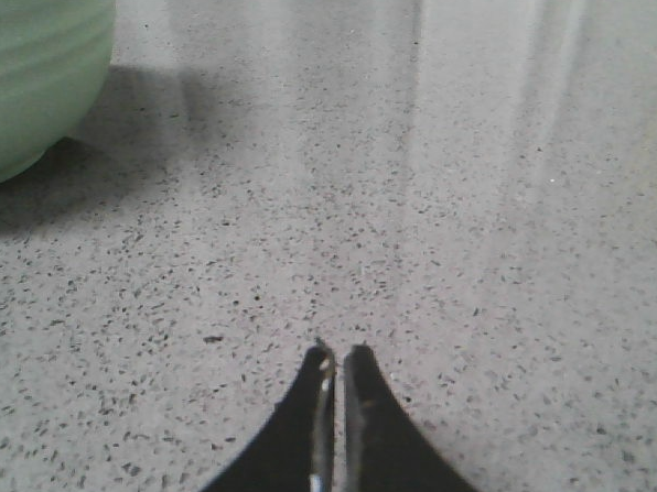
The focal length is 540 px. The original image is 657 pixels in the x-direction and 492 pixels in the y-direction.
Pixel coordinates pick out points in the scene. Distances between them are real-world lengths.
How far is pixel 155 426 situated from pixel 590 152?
236 millimetres

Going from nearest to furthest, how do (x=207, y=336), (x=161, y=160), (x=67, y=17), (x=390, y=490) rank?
1. (x=390, y=490)
2. (x=207, y=336)
3. (x=67, y=17)
4. (x=161, y=160)

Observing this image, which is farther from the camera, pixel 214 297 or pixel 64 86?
pixel 64 86

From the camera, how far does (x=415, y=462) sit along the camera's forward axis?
2.88 inches

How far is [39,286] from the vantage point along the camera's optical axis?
0.651 ft

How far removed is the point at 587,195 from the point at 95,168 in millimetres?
230

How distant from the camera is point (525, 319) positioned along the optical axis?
0.18 m

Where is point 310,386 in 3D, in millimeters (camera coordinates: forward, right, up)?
(94, -3, -25)

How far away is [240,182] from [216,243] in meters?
0.05

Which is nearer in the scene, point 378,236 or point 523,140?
point 378,236

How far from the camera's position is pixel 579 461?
0.463ft

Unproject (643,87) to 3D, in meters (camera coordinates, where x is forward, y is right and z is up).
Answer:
(0.334, 0.196, 0.099)

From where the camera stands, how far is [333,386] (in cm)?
9.8

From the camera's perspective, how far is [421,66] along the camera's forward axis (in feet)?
1.22

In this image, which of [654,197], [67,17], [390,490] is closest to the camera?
[390,490]

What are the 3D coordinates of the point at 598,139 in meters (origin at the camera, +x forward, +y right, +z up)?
(0.282, 0.141, 0.056)

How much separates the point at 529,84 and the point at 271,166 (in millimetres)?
186

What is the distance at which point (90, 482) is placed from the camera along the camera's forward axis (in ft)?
0.46

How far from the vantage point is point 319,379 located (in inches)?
3.83

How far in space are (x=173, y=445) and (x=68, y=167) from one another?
17.2 cm

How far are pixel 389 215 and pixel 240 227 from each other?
63mm

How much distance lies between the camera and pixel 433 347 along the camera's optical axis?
0.565 feet

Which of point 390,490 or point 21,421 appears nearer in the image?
point 390,490
